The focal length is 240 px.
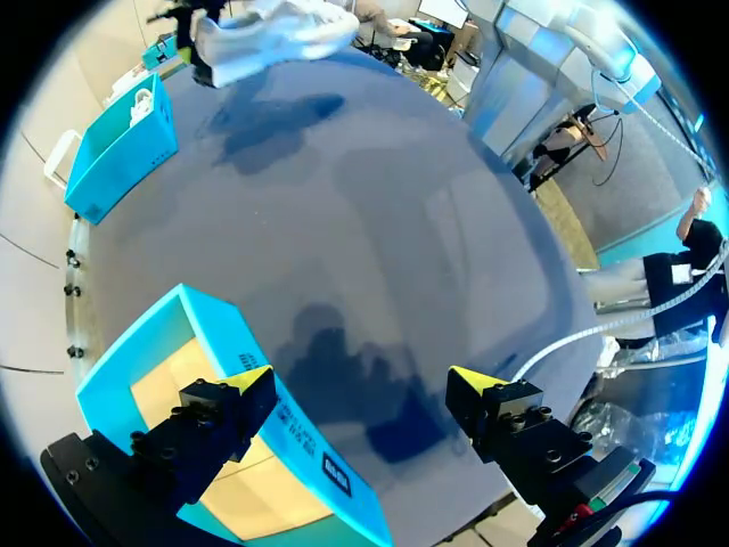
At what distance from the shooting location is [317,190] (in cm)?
37.9

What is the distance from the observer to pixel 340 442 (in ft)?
0.939

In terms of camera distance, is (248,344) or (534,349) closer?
(248,344)

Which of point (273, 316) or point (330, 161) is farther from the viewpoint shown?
point (330, 161)

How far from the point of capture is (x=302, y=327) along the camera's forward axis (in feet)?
1.059

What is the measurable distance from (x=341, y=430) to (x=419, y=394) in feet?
0.410

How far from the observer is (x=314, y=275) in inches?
13.51

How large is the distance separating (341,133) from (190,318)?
42.2 cm

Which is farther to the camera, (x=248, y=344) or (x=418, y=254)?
(x=418, y=254)

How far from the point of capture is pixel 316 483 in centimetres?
16.2

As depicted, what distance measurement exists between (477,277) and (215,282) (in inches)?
16.68

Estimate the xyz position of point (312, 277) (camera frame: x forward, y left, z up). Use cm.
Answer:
(34.2, 7.2, 0.2)

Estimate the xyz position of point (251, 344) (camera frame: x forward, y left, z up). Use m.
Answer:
(0.280, 0.144, -0.085)

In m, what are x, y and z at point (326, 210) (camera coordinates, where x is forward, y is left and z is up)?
(0.371, 0.058, 0.110)

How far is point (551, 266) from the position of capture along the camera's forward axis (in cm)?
41.0

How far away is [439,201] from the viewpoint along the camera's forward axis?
404mm

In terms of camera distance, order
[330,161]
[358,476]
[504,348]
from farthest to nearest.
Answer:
[330,161], [504,348], [358,476]

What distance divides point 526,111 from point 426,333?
813 mm

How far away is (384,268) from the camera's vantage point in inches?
14.14

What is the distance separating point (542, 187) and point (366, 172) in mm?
2039

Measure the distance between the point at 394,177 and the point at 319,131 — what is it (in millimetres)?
184

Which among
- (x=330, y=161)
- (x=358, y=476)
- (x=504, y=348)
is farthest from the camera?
(x=330, y=161)

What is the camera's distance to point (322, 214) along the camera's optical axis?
36.8 cm
